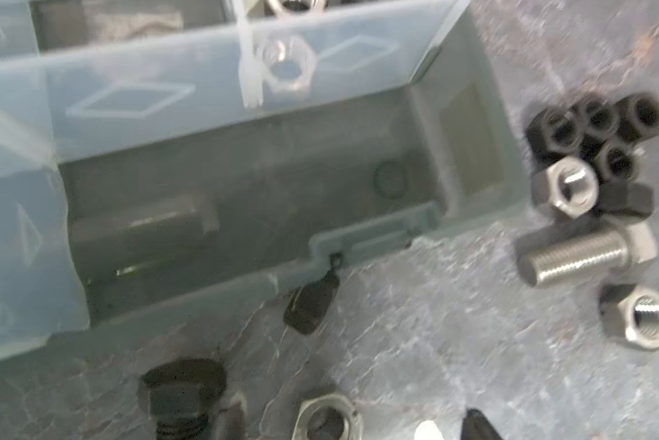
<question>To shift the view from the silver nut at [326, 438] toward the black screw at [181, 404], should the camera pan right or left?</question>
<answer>left</answer>
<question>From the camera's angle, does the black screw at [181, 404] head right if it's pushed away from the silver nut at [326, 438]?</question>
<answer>no</answer>
